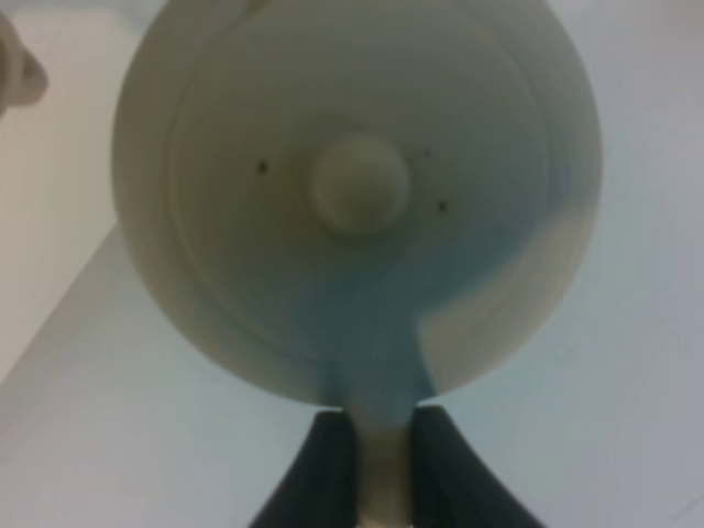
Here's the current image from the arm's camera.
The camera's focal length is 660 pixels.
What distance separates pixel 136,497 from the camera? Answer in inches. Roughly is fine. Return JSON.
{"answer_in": 18}
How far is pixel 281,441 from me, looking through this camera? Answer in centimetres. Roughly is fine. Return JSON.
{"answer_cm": 41}
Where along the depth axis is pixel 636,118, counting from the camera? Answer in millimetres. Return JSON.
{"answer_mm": 295}
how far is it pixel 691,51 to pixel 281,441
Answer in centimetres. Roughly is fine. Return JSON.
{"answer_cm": 30}
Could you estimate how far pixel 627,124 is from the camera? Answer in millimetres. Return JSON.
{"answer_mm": 297}
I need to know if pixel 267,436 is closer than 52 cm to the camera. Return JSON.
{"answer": true}
